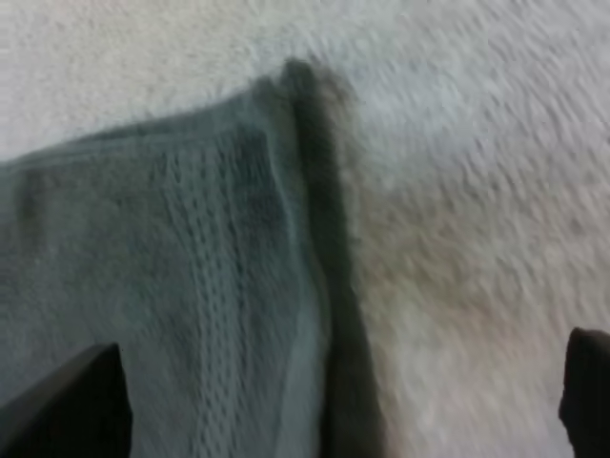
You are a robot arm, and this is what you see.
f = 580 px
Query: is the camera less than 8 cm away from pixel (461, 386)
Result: No.
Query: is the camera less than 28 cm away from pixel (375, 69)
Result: Yes.
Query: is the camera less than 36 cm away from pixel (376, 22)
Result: Yes.
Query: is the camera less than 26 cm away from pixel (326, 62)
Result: Yes.
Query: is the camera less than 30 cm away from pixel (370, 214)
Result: Yes.
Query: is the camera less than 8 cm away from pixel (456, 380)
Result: No.
